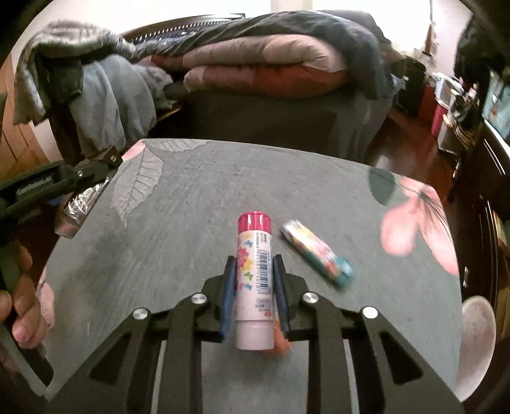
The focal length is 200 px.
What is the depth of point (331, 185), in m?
0.228
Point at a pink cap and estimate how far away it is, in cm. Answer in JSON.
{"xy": [254, 222], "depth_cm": 12.1}
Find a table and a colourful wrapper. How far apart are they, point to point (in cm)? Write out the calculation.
Table: pixel (198, 197), depth ≈ 22.8 cm
Colourful wrapper: pixel (317, 252), depth ≈ 16.4 cm
Difference across the image ≈ 13.4 cm
Depth difference = 22.8 - 16.4 = 6.4 cm
Total distance = √(difference across the image² + depth difference²) = √(13.4² + 6.4²) = 14.8 cm
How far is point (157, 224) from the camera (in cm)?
20.6
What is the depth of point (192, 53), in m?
0.500
